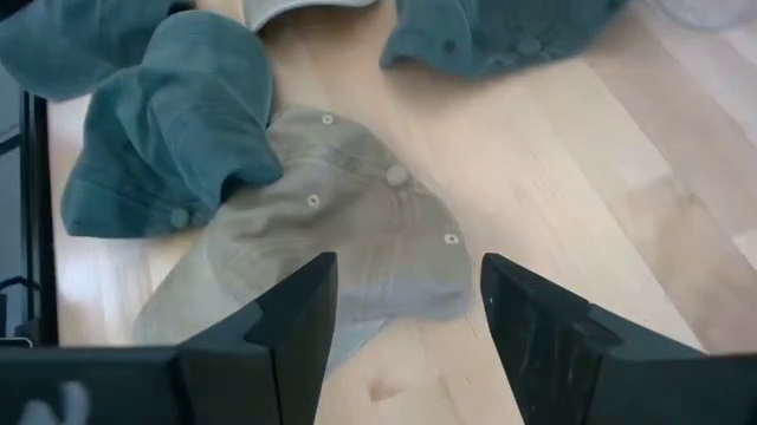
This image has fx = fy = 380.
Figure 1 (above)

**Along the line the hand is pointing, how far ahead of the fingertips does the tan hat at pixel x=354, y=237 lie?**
~128 mm

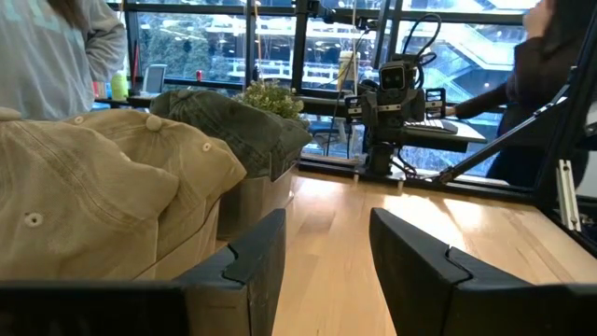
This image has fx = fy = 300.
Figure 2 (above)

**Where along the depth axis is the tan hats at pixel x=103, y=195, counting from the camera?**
~205 mm

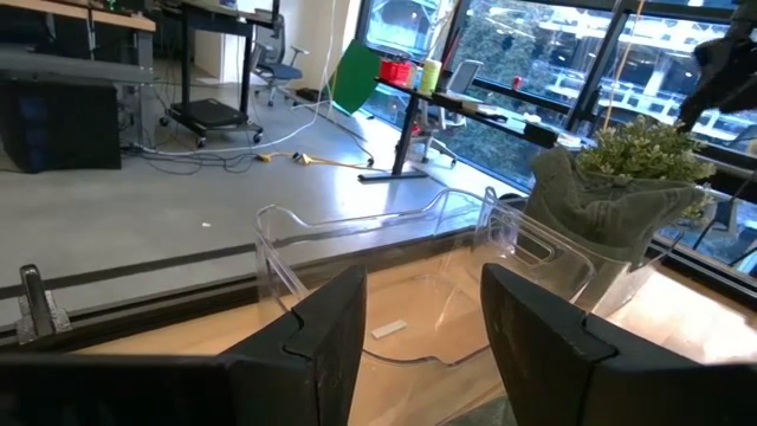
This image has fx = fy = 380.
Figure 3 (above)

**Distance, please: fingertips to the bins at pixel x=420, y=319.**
~283 mm

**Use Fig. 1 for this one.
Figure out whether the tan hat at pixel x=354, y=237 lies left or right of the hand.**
left

